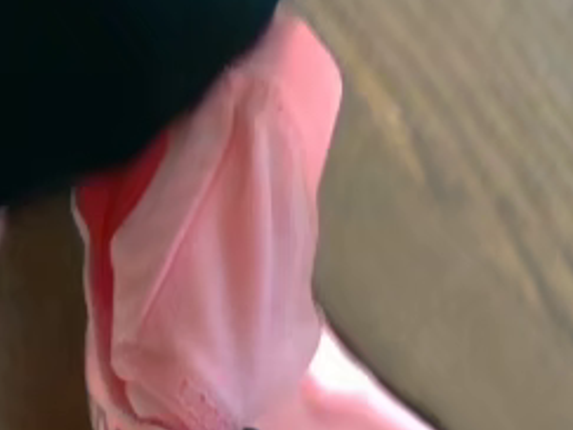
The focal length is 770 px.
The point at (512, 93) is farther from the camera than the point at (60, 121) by 108 millimetres.
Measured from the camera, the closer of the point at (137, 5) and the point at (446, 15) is the point at (137, 5).
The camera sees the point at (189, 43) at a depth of 172 millimetres.
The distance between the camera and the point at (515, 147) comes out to 278 millimetres.
